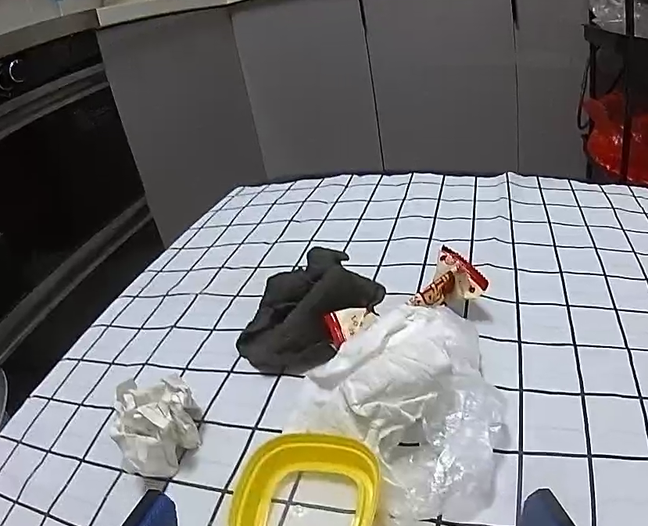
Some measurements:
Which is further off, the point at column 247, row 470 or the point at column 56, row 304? The point at column 56, row 304
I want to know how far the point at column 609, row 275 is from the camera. 0.353 m
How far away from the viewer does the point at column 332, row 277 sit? 0.304 m
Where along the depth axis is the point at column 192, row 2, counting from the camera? 1.013 m
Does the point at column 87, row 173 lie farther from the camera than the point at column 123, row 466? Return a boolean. True
